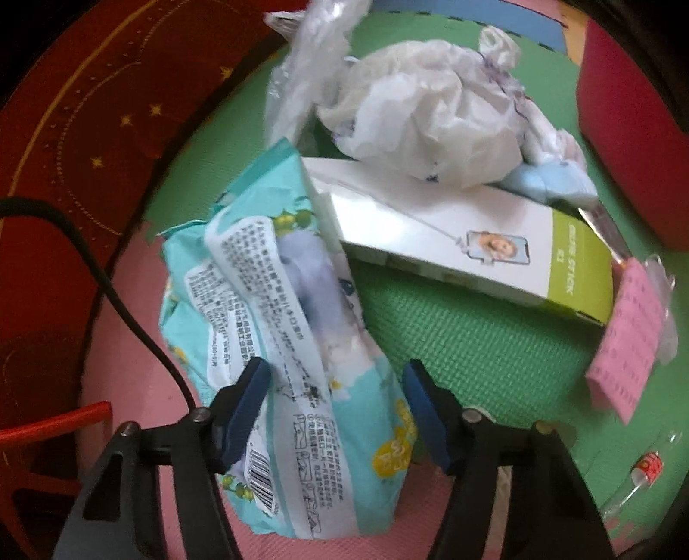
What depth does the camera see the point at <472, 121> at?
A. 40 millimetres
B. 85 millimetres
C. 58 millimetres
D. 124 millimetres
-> B
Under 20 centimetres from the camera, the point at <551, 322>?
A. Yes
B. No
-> A
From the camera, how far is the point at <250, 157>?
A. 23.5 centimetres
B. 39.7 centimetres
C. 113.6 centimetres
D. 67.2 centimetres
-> A
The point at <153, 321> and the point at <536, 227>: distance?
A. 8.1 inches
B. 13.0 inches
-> B
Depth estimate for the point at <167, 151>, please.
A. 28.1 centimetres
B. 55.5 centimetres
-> A
